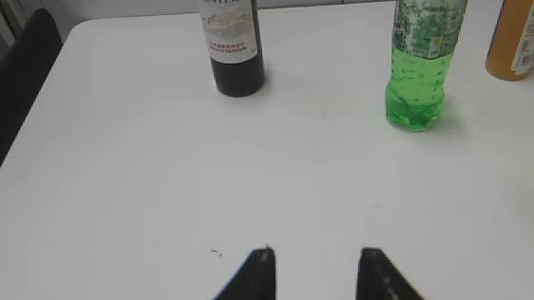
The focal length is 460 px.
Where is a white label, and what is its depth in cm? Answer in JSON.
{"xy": [226, 12], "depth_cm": 47.7}
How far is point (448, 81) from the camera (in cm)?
57.6
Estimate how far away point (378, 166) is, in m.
0.476
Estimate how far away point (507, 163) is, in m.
0.477
